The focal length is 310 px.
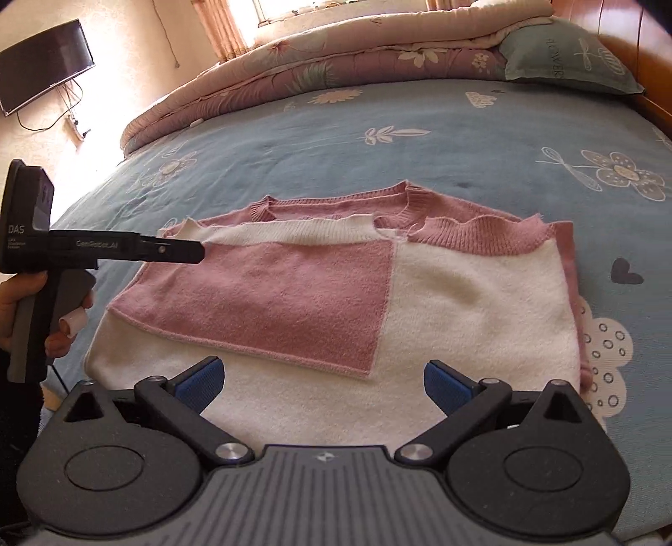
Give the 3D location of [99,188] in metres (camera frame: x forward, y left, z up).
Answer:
(0.879, 0.826, 0.363)

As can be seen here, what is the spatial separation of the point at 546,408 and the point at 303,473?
64mm

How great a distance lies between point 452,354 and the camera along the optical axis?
0.183 metres

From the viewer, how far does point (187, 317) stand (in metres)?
0.265

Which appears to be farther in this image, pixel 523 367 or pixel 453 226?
pixel 453 226

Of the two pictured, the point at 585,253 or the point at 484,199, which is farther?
the point at 484,199

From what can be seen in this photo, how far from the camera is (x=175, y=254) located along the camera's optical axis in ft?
0.712

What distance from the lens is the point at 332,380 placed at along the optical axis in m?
0.200

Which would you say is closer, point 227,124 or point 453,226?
point 453,226

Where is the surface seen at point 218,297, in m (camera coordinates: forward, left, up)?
(0.267, 0.096, -0.008)

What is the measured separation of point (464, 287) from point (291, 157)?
399 millimetres

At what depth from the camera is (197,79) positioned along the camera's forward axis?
3.033ft

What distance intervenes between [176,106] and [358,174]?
1073 millimetres

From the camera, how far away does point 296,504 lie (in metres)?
0.043

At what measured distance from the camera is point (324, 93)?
78.4cm

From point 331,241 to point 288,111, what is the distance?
0.625m

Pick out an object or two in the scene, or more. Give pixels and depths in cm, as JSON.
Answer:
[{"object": "sweater", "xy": [336, 294], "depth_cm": 23.5}, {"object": "blue sheet", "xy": [462, 134], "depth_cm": 41.8}]

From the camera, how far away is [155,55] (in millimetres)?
1665
